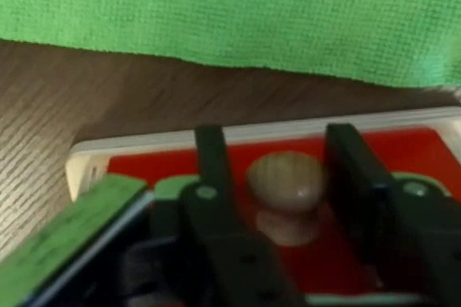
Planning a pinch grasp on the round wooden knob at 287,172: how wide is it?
To fit around the round wooden knob at 287,172, the fingers should spread 1.8 centimetres.

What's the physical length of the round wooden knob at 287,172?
Based on the photo, the length of the round wooden knob at 287,172 is estimated at 2.6 centimetres.

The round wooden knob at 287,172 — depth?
Seen from the camera, the round wooden knob at 287,172 lies at a depth of 16.0 centimetres.

